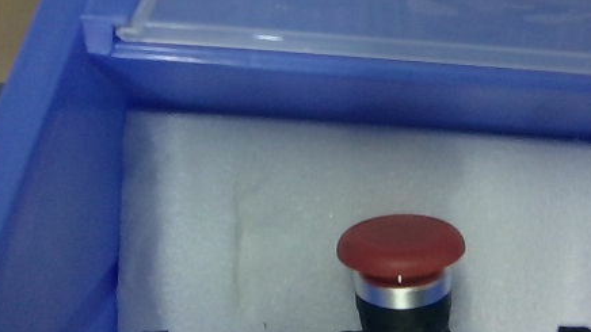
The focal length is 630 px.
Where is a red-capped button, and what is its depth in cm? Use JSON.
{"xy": [397, 250], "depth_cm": 18.0}
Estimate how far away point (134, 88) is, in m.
0.19
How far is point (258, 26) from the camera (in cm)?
16.9
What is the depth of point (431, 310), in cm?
18.3
